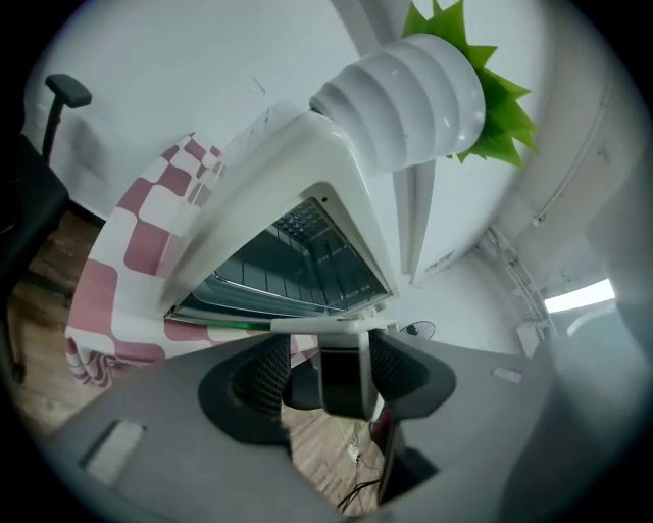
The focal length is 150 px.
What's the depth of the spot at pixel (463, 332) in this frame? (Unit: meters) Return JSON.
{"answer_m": 2.074}

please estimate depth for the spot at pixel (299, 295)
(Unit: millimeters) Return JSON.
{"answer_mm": 319}

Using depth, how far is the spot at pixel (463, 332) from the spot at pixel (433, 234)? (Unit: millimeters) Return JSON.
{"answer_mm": 2320}

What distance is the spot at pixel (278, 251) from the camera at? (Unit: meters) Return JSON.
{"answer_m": 0.339}

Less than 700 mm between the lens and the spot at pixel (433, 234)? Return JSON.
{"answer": false}

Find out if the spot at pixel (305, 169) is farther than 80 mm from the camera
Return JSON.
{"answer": false}

